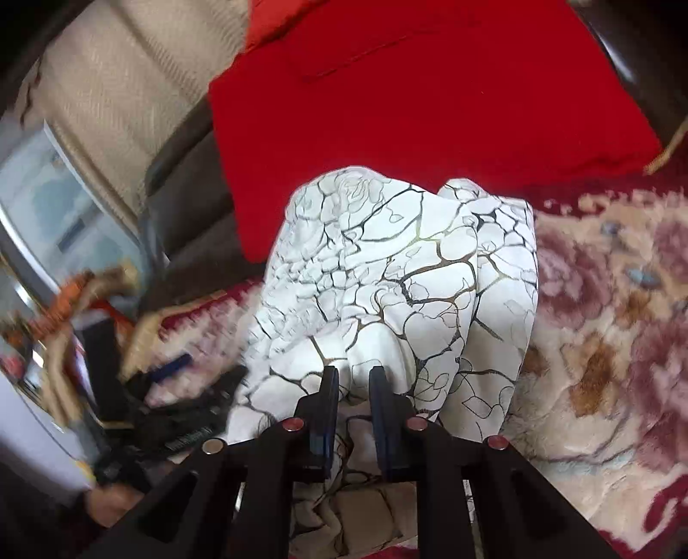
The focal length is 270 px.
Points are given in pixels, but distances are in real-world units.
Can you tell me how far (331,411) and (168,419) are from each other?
0.17 metres

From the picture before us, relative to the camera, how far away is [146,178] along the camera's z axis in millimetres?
683

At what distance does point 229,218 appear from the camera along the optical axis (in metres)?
0.55

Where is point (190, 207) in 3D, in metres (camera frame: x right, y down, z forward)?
(-0.443, -0.265, 0.625)

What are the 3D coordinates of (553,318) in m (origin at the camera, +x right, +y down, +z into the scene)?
(0.160, 0.014, 0.158)

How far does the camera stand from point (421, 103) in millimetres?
338

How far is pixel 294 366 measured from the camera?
15.7 centimetres

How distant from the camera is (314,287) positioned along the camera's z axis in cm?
22.8

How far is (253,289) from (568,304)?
0.48 m

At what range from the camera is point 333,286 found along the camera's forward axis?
0.711 feet

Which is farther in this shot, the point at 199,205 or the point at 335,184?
the point at 199,205

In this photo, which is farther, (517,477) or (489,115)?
(489,115)

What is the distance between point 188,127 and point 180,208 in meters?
0.25

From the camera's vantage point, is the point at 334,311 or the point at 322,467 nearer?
the point at 322,467

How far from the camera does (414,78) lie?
0.32m

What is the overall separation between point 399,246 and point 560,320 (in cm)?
14.5

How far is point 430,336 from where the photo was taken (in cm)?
14.7

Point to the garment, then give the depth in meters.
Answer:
(387, 280), 0.187 meters
